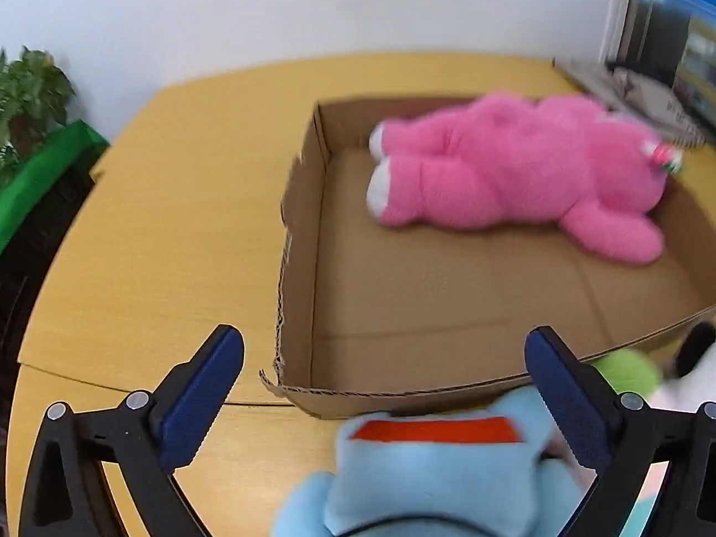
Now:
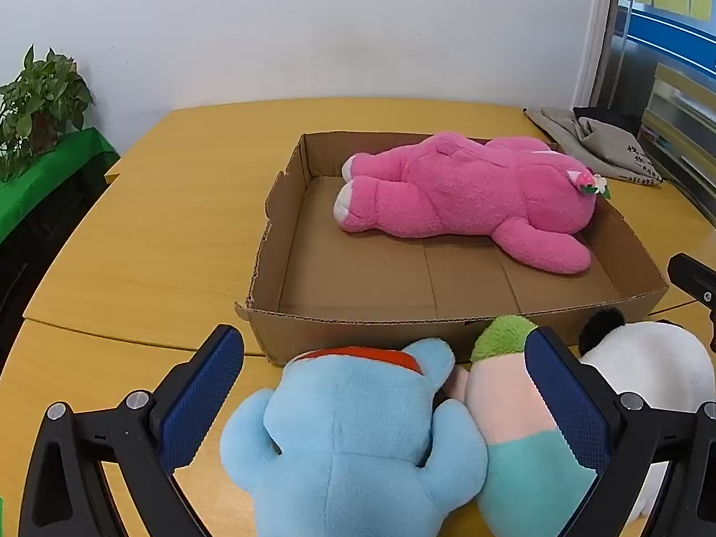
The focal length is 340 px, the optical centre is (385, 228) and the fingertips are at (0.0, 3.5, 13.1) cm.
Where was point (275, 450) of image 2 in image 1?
out of view
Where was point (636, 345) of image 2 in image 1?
out of view
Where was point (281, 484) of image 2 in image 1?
out of view
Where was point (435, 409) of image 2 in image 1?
[540, 481]
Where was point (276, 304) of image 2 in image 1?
[309, 340]
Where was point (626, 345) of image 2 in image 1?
out of view
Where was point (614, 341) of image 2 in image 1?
[712, 365]
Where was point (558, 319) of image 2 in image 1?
[658, 341]
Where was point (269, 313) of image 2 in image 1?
[312, 391]
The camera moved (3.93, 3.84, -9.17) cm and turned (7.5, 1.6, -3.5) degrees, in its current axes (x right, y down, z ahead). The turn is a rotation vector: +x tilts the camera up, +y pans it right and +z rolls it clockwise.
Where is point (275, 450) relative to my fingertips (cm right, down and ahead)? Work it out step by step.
In image 1: out of view, so can't triangulate
Depth ~ 18.2 cm
Right of the camera ~ -7.3 cm
Down from the camera ~ 14.8 cm
Offset = (right, down, depth) - fingertips = (-7.3, 14.8, 18.2) - (0.0, 3.5, 13.1) = (-7.3, 11.3, 5.1) cm
Would closing now pinch that exact spot? no
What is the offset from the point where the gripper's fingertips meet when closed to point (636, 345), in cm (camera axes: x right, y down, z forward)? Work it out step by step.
In image 1: out of view, so can't triangulate
Depth ~ 21.2 cm
Right of the camera ~ 20.8 cm
Down from the camera ~ 9.7 cm
Offset = (right, down, depth) - fingertips = (20.8, 9.7, 21.2) - (0.0, 3.5, 13.1) = (20.8, 6.2, 8.1) cm
Would closing now pinch that exact spot? no
